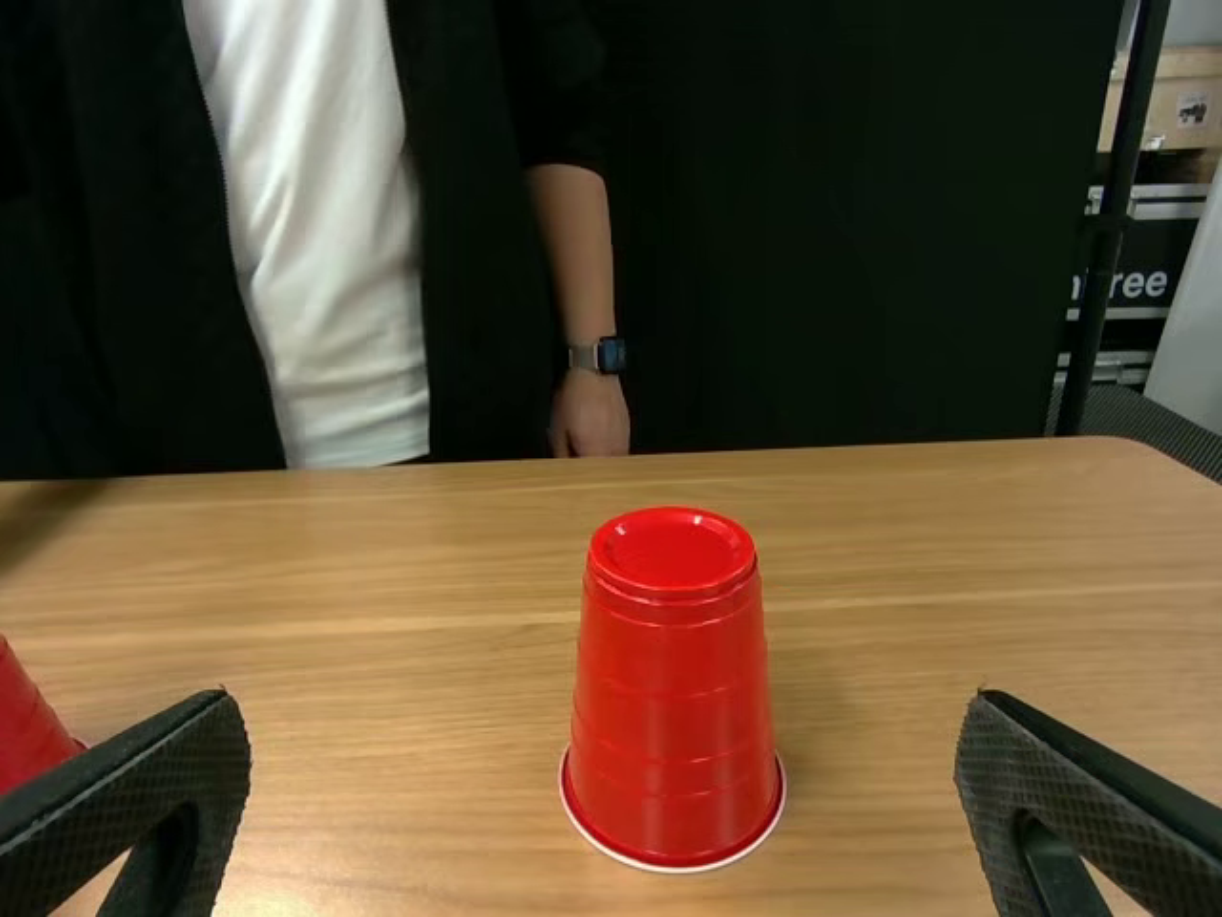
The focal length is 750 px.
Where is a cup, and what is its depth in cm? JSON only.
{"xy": [673, 778], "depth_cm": 27.0}
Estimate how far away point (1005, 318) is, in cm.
90.2
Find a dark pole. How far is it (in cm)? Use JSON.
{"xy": [1142, 81], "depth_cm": 94.2}
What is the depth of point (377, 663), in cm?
39.9
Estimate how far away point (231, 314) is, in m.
0.632
